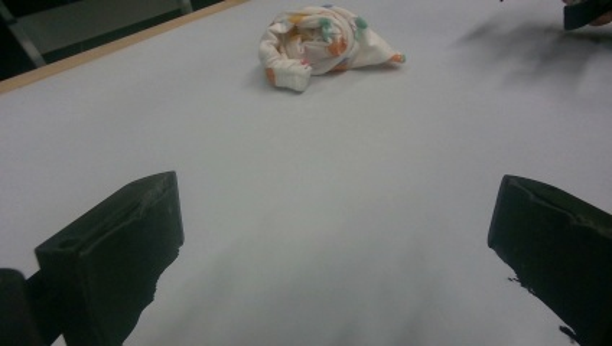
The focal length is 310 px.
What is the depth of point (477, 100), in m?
0.273
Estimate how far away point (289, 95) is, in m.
0.293
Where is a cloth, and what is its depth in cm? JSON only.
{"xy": [322, 45], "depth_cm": 28.8}
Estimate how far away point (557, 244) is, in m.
0.067
